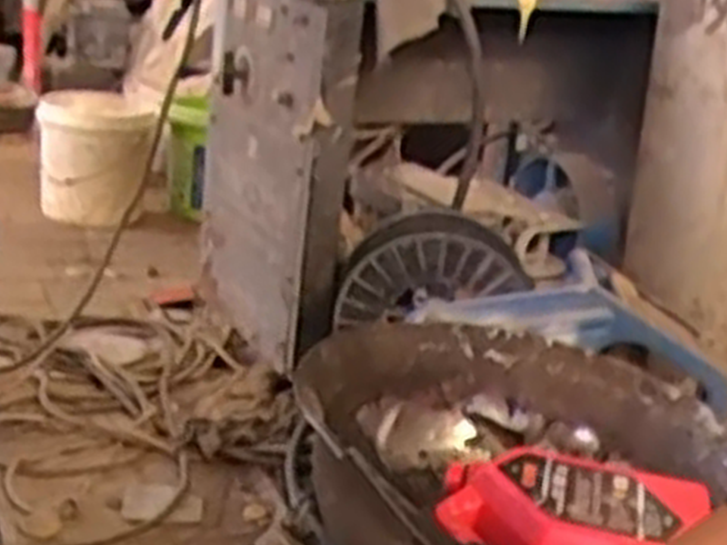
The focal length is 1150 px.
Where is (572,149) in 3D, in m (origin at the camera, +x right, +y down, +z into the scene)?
(0.340, -0.201, 1.883)

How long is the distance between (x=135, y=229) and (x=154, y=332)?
50.3 centimetres

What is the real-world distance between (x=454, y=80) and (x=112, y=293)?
2.581 feet

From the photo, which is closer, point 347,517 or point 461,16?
point 347,517

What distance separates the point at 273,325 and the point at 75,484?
35.2 cm

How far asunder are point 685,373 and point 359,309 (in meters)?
0.423

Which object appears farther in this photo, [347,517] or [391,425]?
[391,425]

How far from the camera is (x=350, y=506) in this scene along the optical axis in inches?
42.08

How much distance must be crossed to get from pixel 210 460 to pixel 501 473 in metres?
0.424

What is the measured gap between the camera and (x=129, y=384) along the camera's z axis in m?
1.676

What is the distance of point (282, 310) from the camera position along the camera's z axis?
1.584m

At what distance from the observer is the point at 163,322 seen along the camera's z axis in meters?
1.928

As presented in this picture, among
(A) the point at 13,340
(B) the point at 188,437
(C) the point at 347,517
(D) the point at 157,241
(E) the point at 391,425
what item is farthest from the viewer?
(D) the point at 157,241

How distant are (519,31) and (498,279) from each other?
0.378m

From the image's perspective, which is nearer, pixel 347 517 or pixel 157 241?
pixel 347 517

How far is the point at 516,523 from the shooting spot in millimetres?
1175

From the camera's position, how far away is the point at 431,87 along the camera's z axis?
158.6 centimetres

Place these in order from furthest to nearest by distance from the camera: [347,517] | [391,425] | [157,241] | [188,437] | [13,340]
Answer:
[157,241] → [13,340] → [188,437] → [391,425] → [347,517]

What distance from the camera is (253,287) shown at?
1638mm

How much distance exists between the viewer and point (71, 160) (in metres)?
2.398

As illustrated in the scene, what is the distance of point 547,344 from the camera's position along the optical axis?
4.624 ft

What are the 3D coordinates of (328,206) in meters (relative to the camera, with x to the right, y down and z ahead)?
(-0.047, -0.087, 1.529)

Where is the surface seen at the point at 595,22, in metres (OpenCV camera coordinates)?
(0.344, -0.371, 1.718)
